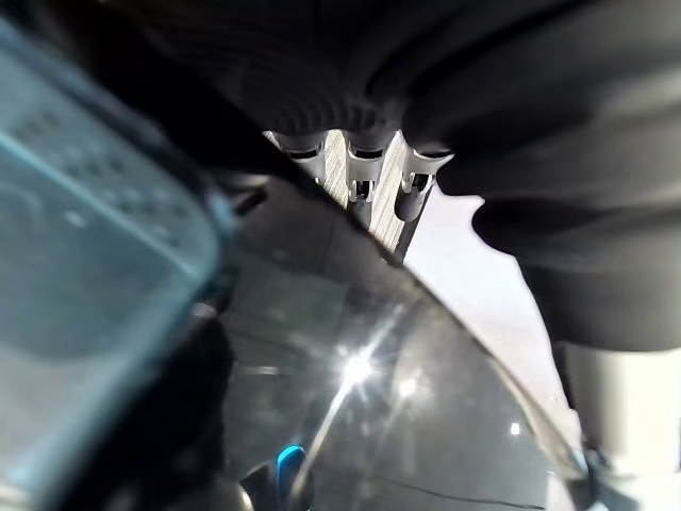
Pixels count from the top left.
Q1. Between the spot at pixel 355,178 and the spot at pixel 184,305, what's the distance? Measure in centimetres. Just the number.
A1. 8.5

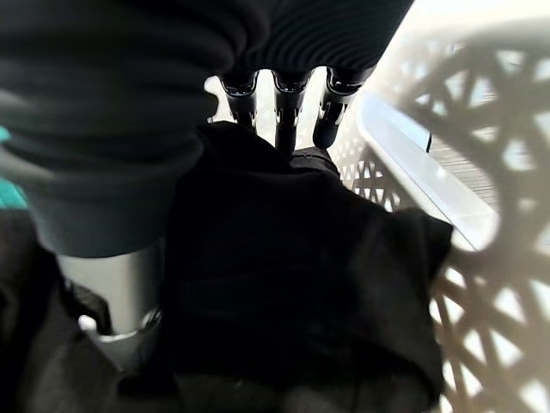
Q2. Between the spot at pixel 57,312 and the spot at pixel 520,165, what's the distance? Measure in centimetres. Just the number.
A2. 15.8

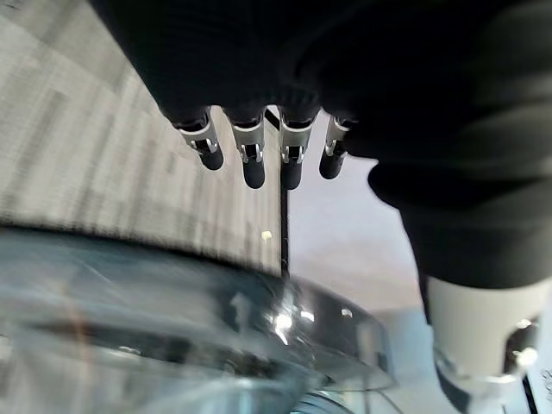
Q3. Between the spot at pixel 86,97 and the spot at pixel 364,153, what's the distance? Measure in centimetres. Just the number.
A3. 72.9

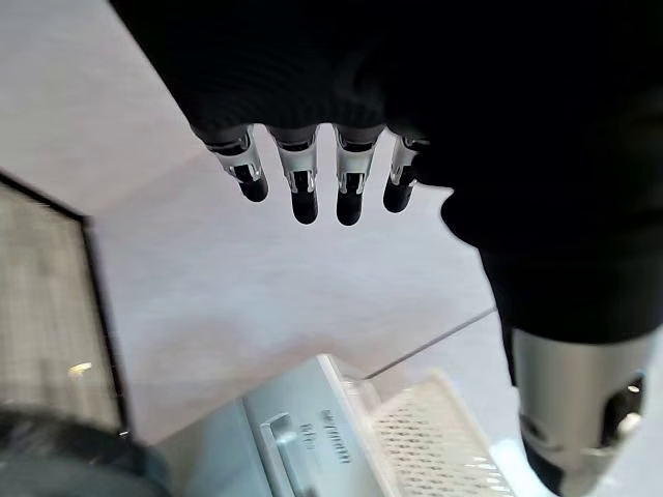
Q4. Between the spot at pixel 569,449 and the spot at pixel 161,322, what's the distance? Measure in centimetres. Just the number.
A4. 105.5

